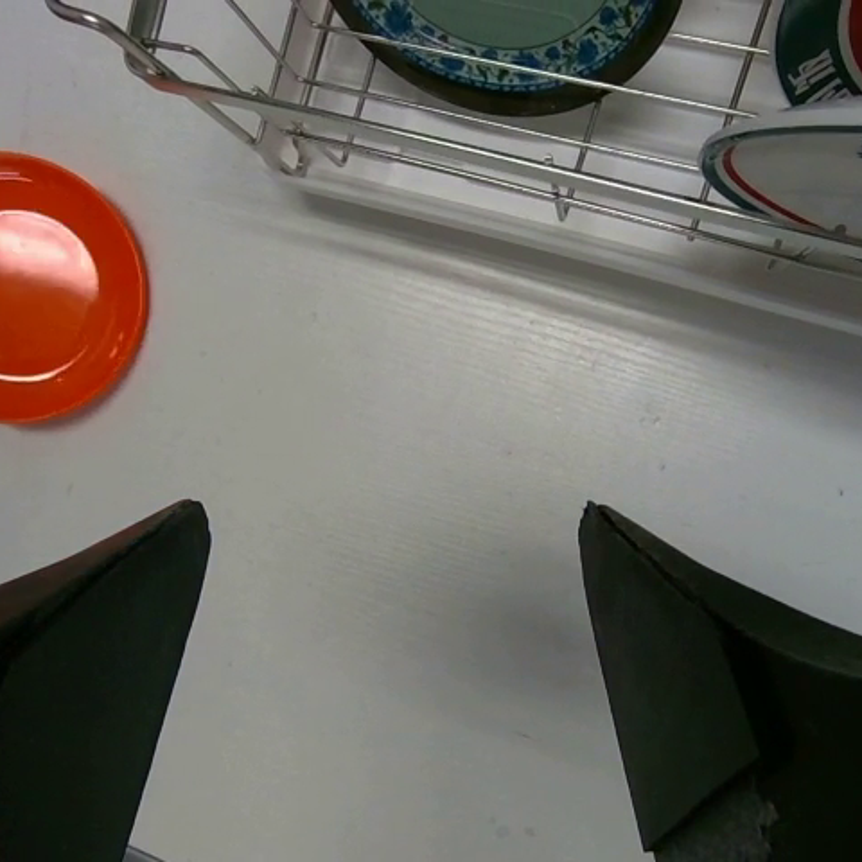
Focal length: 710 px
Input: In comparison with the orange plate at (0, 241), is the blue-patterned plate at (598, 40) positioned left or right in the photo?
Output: right
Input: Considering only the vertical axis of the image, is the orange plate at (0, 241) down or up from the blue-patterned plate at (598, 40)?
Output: down
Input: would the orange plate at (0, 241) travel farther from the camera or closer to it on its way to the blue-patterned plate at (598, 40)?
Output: closer
